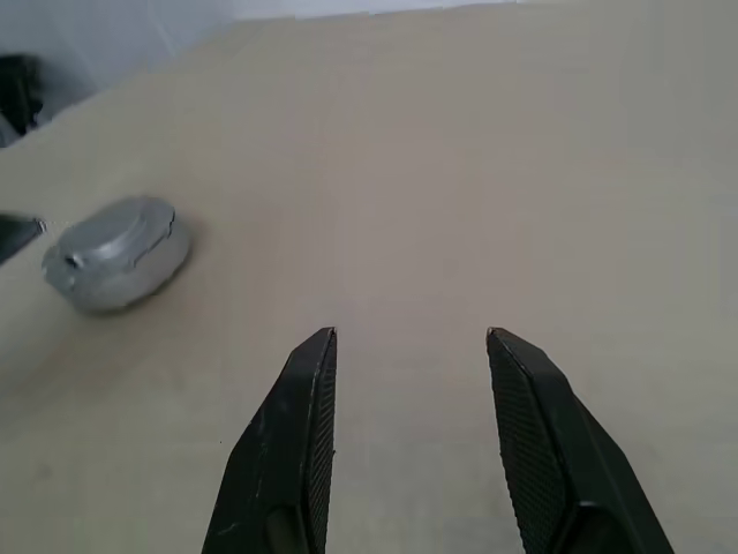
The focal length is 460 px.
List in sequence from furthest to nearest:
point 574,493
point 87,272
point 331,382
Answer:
1. point 87,272
2. point 331,382
3. point 574,493

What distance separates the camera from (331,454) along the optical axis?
0.085 m

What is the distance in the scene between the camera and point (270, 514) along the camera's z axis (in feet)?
0.191

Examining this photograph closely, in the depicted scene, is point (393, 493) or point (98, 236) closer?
point (393, 493)

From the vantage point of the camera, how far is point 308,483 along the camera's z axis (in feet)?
0.208

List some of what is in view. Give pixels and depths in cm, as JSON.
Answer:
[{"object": "short round silver motor housing", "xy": [114, 268], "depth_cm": 27.1}]

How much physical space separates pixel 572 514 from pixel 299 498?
37 mm

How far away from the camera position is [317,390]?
0.253ft

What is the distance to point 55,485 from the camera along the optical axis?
0.199m

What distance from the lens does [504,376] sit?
89 millimetres

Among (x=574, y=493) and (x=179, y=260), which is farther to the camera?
(x=179, y=260)

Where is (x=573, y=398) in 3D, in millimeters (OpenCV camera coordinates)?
(35, 20, 74)

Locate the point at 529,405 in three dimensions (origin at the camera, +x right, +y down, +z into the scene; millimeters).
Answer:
(28, 21, 75)

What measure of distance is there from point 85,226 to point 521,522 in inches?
12.21

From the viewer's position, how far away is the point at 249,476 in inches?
2.50

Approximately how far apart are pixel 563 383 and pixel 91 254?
277 millimetres

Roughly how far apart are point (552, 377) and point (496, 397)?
0.019 m

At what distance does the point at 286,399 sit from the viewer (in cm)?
7.5
